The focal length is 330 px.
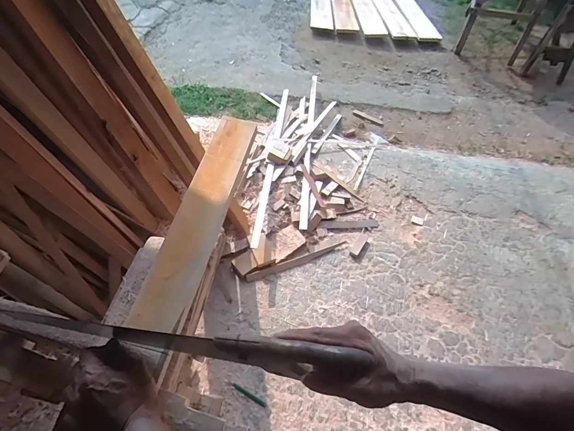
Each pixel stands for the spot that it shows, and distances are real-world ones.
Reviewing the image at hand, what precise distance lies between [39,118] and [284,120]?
122.4cm

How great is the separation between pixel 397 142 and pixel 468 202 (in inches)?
22.41

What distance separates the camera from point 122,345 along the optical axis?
0.470 meters

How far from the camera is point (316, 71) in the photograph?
2.532 meters

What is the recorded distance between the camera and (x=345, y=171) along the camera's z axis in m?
1.724

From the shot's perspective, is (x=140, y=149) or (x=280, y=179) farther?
(x=280, y=179)

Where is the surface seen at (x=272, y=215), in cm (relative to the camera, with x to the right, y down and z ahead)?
(-6.6, 0.1, 149.0)

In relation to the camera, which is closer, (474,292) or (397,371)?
(397,371)

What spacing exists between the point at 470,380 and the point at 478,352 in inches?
43.71

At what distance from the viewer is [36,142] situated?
2.954 feet

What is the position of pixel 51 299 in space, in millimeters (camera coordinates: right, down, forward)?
(-699, 248, 987)

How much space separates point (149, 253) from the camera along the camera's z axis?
2.084 ft

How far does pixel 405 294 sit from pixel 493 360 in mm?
377

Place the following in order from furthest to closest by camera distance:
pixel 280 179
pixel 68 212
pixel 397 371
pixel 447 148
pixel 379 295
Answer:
pixel 447 148 → pixel 280 179 → pixel 379 295 → pixel 68 212 → pixel 397 371

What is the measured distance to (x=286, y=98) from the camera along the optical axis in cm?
207.4

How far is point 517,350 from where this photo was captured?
4.152ft

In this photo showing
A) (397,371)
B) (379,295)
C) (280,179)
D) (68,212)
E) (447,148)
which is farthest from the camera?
(447,148)

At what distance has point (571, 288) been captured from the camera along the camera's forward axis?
1.425m

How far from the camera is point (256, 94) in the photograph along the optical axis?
216.9 cm

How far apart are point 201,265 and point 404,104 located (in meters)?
2.181

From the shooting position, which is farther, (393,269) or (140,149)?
(393,269)

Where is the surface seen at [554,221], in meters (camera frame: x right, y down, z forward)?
(1.318, 0.028, 1.637)

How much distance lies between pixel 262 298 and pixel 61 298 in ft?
2.194
